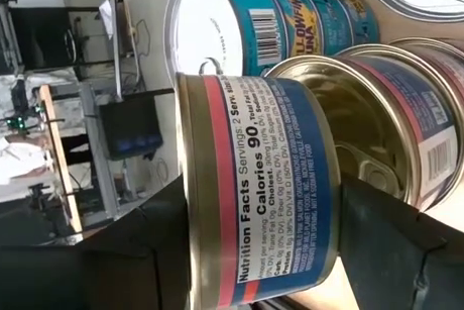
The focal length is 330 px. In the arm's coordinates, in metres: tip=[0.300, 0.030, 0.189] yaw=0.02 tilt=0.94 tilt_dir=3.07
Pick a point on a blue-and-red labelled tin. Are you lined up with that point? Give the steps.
Blue-and-red labelled tin: pixel (257, 189)
Going straight down, the gripper lands at: (457, 120)
Error right in the image: about 0.017 m (as if seen from straight overhead; perspective puts the point's pixel left of the landing spot)
Error up in the image: about 0.012 m (as if seen from straight overhead; perspective puts the point's pixel below the landing spot)
Image right, in the arm's axes = (cos(yaw), sin(yaw)) = (cos(0.02), sin(0.02)) = (1.000, 0.020)
Image up, in the arm's axes = (-sin(yaw), cos(yaw)) = (-0.020, 1.000)
Move = error right * image right + error up * image up = 0.017 * (1.000, 0.020) + 0.012 * (-0.020, 1.000) = (0.017, 0.012) m
New position = tip + move = (0.300, 0.030) + (0.017, 0.012) = (0.317, 0.042) m
Distance to move = sqrt(0.017^2 + 0.012^2) = 0.021 m
Lined up (within 0.02 m)? 0.021 >= 0.02, so no
